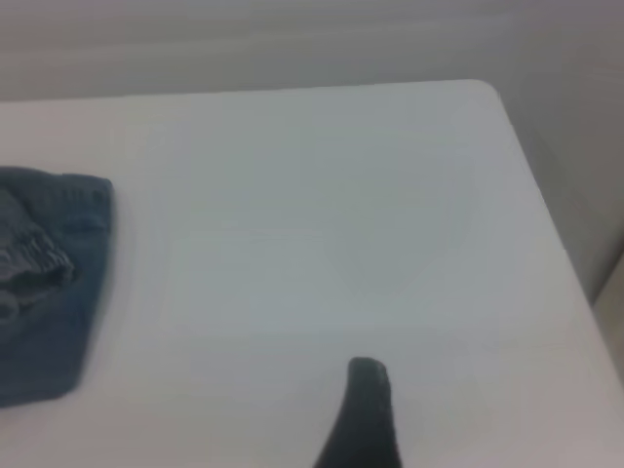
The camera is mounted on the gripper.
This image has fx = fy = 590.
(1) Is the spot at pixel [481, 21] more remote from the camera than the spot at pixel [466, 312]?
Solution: yes
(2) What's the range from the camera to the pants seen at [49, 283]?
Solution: approximately 52.1 cm
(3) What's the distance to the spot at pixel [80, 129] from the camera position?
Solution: approximately 72.0 cm
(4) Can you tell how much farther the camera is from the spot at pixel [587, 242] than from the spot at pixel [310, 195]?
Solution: approximately 48.3 cm
